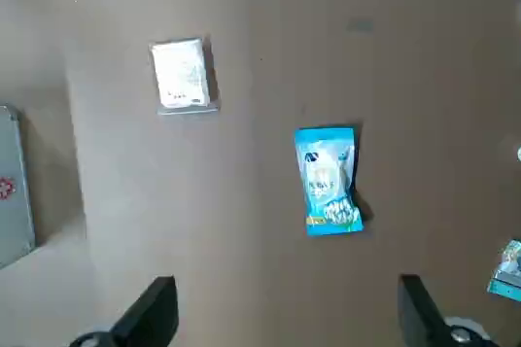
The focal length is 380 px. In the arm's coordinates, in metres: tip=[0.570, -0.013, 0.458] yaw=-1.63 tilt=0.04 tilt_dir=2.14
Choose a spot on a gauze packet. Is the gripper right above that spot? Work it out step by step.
Gauze packet: pixel (325, 150)
Spot straight below the gripper: (317, 142)
Error right in the image ≈ 0.012 m
Error up in the image ≈ -0.012 m
Image right, in the arm's axes = (cos(yaw), sin(yaw)) = (cos(-1.63), sin(-1.63)) = (-0.059, -0.998)
Image up, in the arm's axes = (-sin(yaw), cos(yaw)) = (0.998, -0.059)
Move = error right * image right + error up * image up = 0.012 * (-0.059, -0.998) + (-0.012) * (0.998, -0.059) = (-0.013, -0.011) m
Target = tip + move = (0.570, -0.013) + (-0.013, -0.011) = (0.557, -0.024) m
Length of the move = sqrt((-0.013)^2 + (-0.011)^2) = 0.017 m
Lined up (within 0.02 m)? 0.017 < 0.02, so yes
